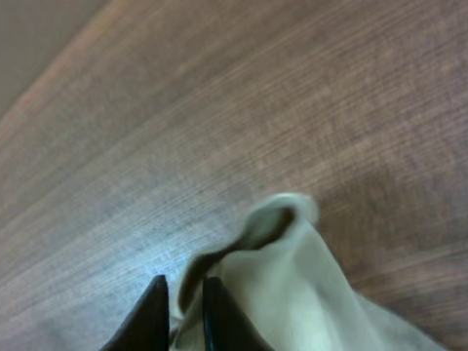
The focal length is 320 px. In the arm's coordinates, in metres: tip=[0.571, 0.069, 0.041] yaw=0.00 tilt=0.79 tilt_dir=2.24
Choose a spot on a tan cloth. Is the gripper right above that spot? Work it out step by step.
Tan cloth: pixel (277, 268)
Spot straight below the gripper: (248, 273)
Offset right in the image: about 0.011 m
Offset up in the image: about 0.003 m
Image right, in the arm's axes = (cos(yaw), sin(yaw)) = (cos(0.00), sin(0.00)) = (1.000, 0.000)
Image up, in the arm's axes = (-sin(yaw), cos(yaw)) = (0.000, 1.000)
Move = offset right * image right + offset up * image up = 0.011 * (1.000, 0.000) + 0.003 * (0.000, 1.000) = (0.011, 0.003) m
Goal = tip + move = (0.571, 0.069) + (0.011, 0.003) = (0.582, 0.072) m
Distance to move = sqrt(0.011^2 + 0.003^2) = 0.011 m
Lined up (within 0.02 m)? 0.011 < 0.02, so yes
